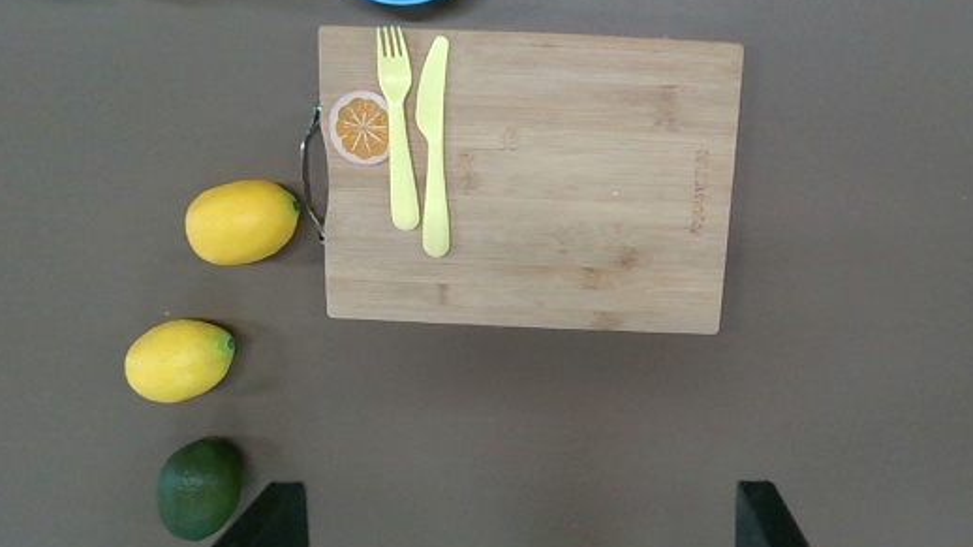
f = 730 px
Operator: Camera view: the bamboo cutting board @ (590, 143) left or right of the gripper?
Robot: Right
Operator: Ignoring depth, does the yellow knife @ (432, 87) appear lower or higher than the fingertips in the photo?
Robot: Higher
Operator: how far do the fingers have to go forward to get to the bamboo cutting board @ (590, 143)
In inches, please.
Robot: Approx. 16.7in
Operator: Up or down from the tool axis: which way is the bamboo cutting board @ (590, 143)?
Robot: Up
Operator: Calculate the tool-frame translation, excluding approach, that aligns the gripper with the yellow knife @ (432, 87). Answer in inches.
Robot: Left by 3.8in; up by 5.2in
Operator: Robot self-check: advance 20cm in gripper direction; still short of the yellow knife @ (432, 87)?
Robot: Yes
